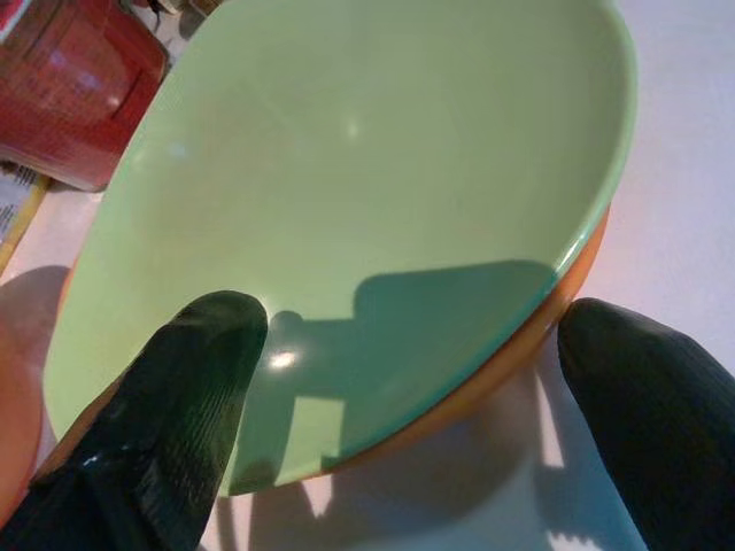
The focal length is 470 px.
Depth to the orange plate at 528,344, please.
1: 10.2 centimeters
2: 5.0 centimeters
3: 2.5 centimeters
1
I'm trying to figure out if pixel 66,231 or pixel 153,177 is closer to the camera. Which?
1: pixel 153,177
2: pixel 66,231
1
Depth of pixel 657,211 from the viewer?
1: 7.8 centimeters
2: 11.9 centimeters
2
